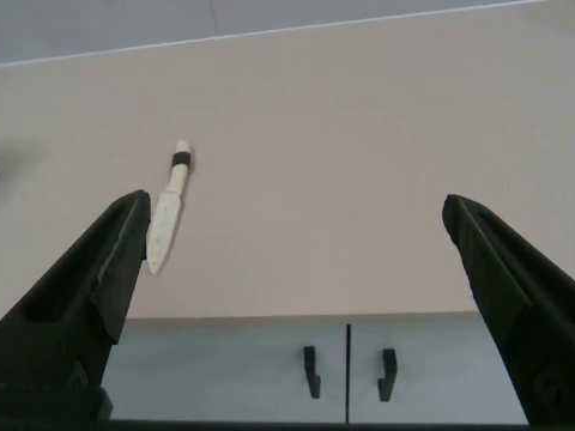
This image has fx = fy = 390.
Compare the depth of point (284, 192) and point (107, 97). Which is farther? Tell me briefly.
That's point (107, 97).
what depth is point (170, 359) at
Tell me briefly.
Estimated at 46.1 cm.
does the camera sit more than 50 cm from point (95, 96)
yes
Point (325, 159): less than 20 cm from camera?
no
What's the camera depth reading for point (222, 76)? Tell me briefly.
I'd estimate 66.0 cm.
Please report the distance between the lens and point (72, 210). Tell me briefly.
Point (72, 210) sits about 46.7 cm away.
